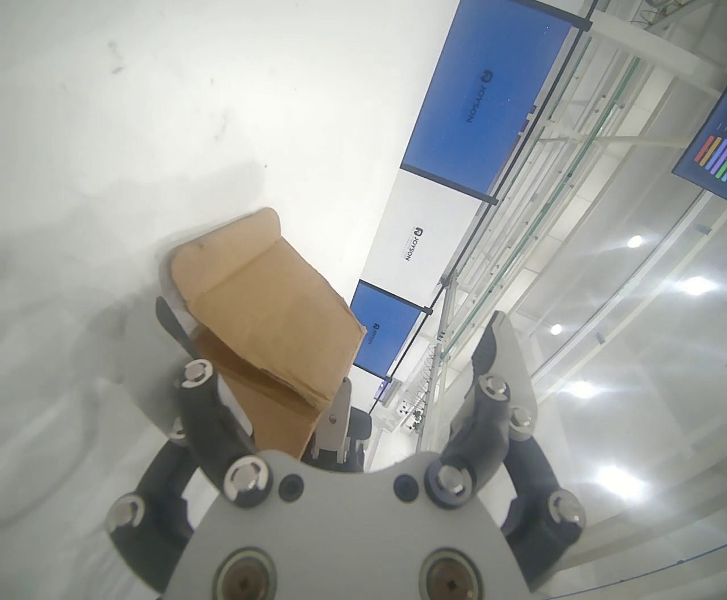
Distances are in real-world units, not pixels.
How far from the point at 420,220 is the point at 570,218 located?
348.4 centimetres

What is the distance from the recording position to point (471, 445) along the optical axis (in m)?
0.069

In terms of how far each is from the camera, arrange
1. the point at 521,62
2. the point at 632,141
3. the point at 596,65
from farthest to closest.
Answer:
the point at 632,141, the point at 596,65, the point at 521,62

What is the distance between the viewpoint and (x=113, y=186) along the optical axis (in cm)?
7.6

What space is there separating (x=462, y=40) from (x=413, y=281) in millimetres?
2390

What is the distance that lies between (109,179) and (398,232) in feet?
10.585

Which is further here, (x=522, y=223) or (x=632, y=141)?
(x=522, y=223)

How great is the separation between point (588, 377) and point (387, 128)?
5.490 meters

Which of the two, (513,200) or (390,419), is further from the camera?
(390,419)

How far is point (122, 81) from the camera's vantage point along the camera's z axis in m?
0.065

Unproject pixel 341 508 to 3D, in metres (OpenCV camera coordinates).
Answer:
(-0.002, 0.044, 0.056)

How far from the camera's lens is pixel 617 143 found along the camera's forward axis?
12.476 ft

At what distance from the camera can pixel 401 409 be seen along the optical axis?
22.400 feet

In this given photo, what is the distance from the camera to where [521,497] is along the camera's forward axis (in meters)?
0.072

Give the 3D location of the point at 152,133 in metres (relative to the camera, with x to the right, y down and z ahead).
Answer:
(-0.061, -0.051, 0.079)

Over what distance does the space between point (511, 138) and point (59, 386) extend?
3.245m

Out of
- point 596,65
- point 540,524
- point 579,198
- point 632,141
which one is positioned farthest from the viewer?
point 579,198

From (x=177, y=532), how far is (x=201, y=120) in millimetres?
126

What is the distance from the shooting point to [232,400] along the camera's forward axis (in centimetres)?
8.4

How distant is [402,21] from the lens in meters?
0.205

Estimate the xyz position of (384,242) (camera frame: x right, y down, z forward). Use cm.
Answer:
(37.8, -68.8, 327.2)

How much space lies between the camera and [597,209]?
4269 millimetres

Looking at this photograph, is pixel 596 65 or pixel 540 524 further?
pixel 596 65
